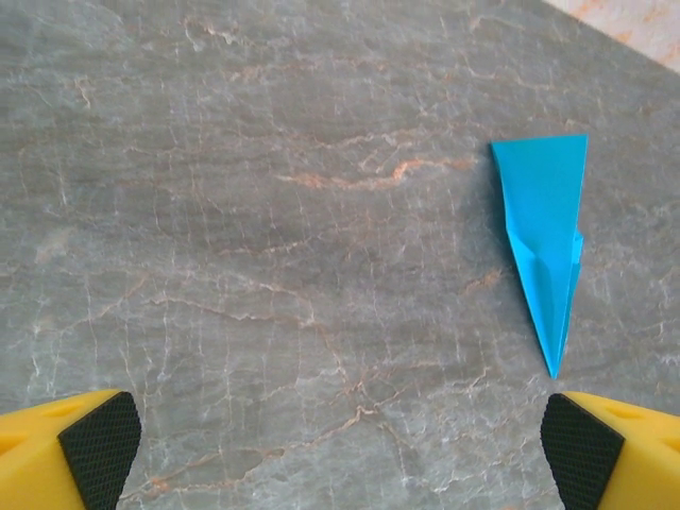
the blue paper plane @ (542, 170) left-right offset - Right by 6.6in
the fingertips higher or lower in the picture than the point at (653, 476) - Higher
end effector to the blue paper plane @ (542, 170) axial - 10.9in
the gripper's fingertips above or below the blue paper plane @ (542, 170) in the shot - Below
